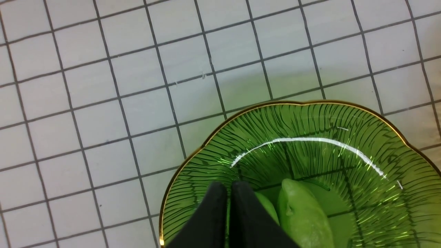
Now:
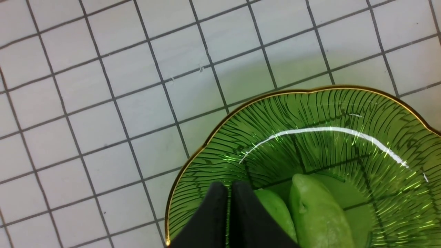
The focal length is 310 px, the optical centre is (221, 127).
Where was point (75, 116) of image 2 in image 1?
[80, 111]
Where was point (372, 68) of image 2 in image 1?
[361, 87]
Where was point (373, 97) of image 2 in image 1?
[359, 113]
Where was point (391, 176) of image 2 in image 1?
[372, 188]
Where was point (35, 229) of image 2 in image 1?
[31, 217]
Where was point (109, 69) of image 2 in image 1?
[116, 69]
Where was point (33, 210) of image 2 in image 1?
[30, 199]
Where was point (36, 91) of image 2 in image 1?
[44, 85]
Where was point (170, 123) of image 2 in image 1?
[170, 124]
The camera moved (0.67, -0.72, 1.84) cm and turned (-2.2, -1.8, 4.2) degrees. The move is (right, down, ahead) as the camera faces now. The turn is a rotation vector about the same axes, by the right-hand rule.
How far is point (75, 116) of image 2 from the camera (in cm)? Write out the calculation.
In image 1: (80, 111)
Lens distortion: small
With the camera's turn undone = (80, 111) rotated by (2.2, 1.8, -4.2) degrees = (90, 109)
Parallax in x = 90 - 75 = 15 px
Pixels from centre = 90 - 221 = -131 px
Depth = (focal length * move right - pixels from centre * move ahead) / parallax = (310 * 0.67 - (-131) * 1.84) / 15 = (207.7 - (-241.04)) / 15 = 448.74 / 15 = 29.9 cm
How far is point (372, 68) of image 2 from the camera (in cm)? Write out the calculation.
In image 1: (361, 87)
Lens distortion: small
With the camera's turn undone = (361, 87) rotated by (2.2, 1.8, -4.2) degrees = (370, 63)
Parallax in y = 63 - 68 = -5 px, too small to triangulate
Depth by eye ≈ 27.6 cm
